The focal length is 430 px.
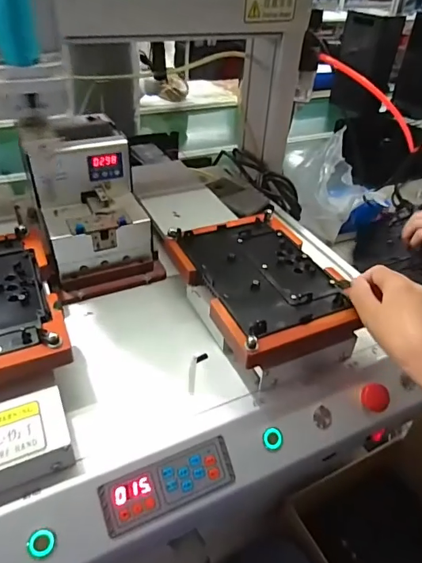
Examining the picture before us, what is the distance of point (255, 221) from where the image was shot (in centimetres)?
56.2

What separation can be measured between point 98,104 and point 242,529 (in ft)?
3.785

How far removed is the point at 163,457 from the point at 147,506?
0.040 meters

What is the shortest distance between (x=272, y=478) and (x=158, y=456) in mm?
319

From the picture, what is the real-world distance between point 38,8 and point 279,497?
66.4cm

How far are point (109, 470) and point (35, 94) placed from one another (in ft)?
1.153

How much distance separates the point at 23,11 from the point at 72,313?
304 millimetres

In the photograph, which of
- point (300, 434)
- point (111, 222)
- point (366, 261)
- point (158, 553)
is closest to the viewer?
point (300, 434)

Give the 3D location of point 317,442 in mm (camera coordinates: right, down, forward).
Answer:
(107, 161, 428)

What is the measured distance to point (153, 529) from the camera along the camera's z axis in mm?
368

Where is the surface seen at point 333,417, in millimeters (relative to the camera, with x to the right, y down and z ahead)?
(127, 141, 443)

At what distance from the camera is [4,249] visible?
496 mm

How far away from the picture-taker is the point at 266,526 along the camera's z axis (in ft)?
2.015

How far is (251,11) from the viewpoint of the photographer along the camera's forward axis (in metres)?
0.559

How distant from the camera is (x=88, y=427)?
392 mm

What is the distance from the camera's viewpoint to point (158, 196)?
0.701 m

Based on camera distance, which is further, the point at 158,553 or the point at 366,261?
the point at 366,261

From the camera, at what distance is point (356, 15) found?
5.214 feet

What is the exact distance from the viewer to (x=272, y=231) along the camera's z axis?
0.555 m

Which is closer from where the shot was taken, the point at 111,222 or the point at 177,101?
the point at 111,222

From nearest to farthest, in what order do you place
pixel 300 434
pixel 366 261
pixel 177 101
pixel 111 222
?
1. pixel 300 434
2. pixel 111 222
3. pixel 366 261
4. pixel 177 101

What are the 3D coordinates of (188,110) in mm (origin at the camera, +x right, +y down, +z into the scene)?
(-86, -654, 1622)

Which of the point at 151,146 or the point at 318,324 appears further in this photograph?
the point at 151,146
